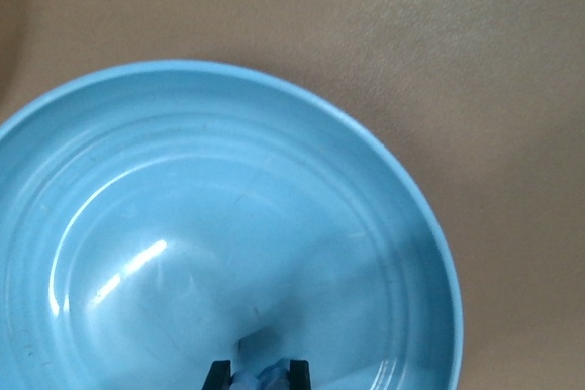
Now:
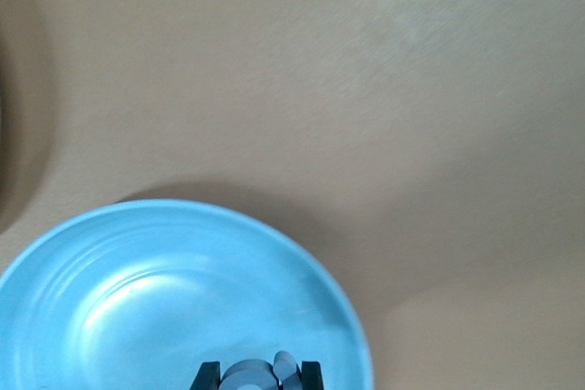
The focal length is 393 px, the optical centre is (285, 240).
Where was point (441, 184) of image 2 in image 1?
[549, 46]
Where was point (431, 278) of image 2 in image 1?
[535, 184]
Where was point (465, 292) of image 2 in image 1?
[583, 203]
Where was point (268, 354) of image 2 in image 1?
[314, 296]
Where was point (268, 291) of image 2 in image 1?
[312, 207]
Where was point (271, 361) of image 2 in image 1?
[318, 306]
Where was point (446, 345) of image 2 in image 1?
[555, 279]
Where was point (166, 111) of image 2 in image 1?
out of view
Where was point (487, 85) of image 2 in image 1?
out of view
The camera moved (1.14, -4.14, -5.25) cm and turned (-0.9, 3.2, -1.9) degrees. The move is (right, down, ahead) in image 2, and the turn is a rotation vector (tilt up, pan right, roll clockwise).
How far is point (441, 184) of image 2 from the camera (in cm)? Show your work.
Match in image 1: (549, 46)
Lens distortion: small
Corrected for the turn = (549, 46) rotated by (0.9, -3.2, 1.9) degrees = (526, 54)
Parallax in y = 54 - 184 = -130 px
Pixels from centre = 54 - 240 = -186 px
Depth = (focal length * move down - pixels from centre * move ahead) / parallax = (393 * (-4.14) - (-186) * (-5.25)) / (-130) = (-1627.02 - 976.5) / (-130) = -2603.52 / (-130) = 20.0 cm
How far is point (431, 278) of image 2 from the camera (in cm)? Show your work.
Match in image 1: (535, 184)
Lens distortion: small
Corrected for the turn = (535, 184) rotated by (0.9, -3.2, 1.9) degrees = (507, 187)
Parallax in y = 187 - 278 = -91 px
Pixels from centre = 187 - 240 = -53 px
Depth = (focal length * move down - pixels from centre * move ahead) / parallax = (393 * (-4.14) - (-53) * (-5.25)) / (-91) = (-1627.02 - 278.25) / (-91) = -1905.27 / (-91) = 20.9 cm
